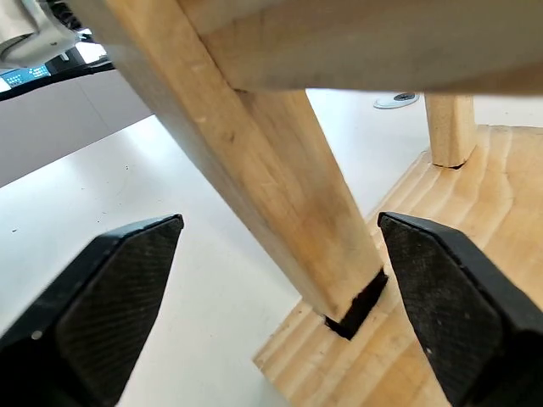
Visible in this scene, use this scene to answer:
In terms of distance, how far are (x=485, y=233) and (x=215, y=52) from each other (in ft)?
0.565

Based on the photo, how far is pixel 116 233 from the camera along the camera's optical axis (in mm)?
71

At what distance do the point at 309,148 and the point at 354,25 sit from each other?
1.70 inches

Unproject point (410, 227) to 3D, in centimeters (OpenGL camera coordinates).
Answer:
(4.1, -0.5, -8.1)

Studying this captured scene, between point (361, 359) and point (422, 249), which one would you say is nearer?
point (422, 249)

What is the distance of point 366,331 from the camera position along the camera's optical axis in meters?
0.127

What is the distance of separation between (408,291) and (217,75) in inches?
3.47

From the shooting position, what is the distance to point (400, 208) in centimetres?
19.8

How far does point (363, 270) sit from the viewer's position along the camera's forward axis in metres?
0.121

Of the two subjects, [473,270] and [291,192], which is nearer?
[473,270]

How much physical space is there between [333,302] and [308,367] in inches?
1.52

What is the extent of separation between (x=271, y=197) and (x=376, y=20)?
0.176 ft

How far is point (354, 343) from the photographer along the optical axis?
12.5 cm

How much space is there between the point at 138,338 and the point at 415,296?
0.082m

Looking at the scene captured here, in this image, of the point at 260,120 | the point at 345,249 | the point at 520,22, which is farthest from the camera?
the point at 345,249

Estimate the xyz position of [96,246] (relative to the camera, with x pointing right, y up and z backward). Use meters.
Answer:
(-0.046, -0.009, -0.066)

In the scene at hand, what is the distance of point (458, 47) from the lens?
0.046 m

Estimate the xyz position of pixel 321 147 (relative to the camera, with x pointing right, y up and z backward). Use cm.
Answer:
(1.6, 2.3, -9.5)

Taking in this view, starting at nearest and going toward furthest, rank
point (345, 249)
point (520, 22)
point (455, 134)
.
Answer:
point (520, 22) → point (345, 249) → point (455, 134)

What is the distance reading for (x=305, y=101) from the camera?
0.291 feet

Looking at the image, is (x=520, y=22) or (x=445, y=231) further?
(x=445, y=231)

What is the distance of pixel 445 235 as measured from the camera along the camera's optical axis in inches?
2.75

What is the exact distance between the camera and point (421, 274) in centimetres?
7.5
